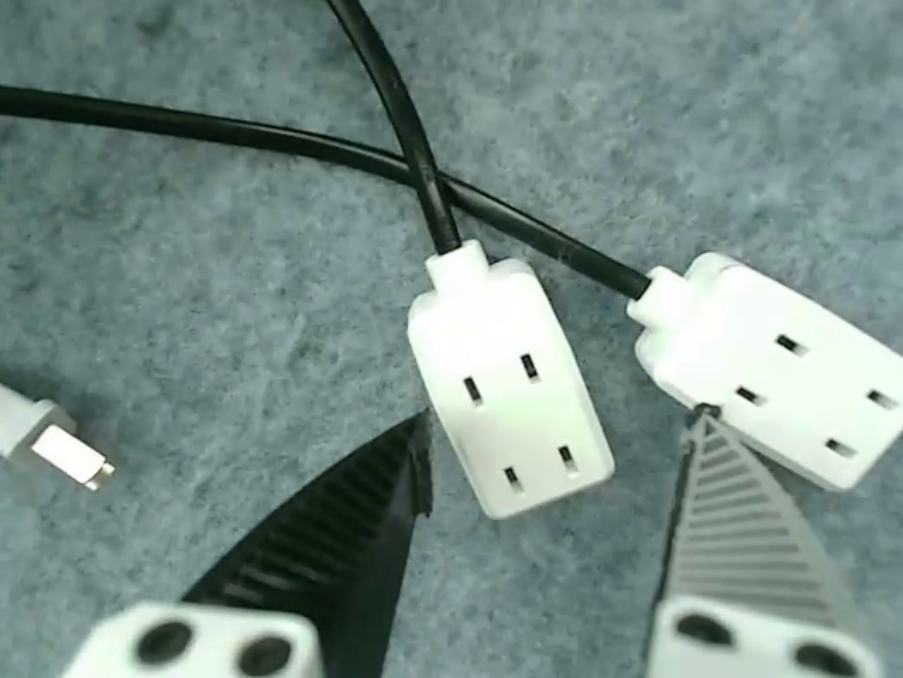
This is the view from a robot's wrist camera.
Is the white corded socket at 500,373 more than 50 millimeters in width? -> No.
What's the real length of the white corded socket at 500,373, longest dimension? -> Approx. 55 millimeters.
